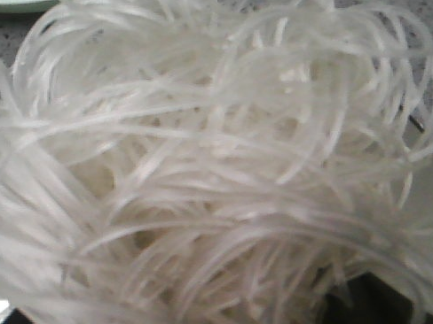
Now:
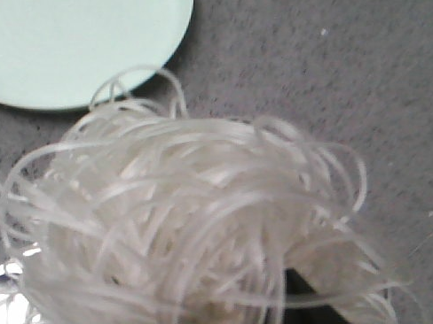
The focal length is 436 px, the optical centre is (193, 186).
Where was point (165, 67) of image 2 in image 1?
out of view
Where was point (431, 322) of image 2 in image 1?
out of view
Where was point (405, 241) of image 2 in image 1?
out of view
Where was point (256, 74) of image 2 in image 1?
out of view
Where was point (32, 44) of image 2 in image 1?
out of view
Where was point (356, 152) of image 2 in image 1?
out of view
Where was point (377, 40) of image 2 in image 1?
out of view
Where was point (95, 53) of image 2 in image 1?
out of view
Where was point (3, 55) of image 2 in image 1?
out of view
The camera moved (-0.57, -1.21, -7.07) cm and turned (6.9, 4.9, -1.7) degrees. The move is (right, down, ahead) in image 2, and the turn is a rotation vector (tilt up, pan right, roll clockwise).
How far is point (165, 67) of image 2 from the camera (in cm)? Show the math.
Match in image 1: out of view, so can't triangulate
Depth ~ 30.2 cm
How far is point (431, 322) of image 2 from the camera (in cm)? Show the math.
Match in image 1: out of view, so can't triangulate
Depth ~ 26.9 cm
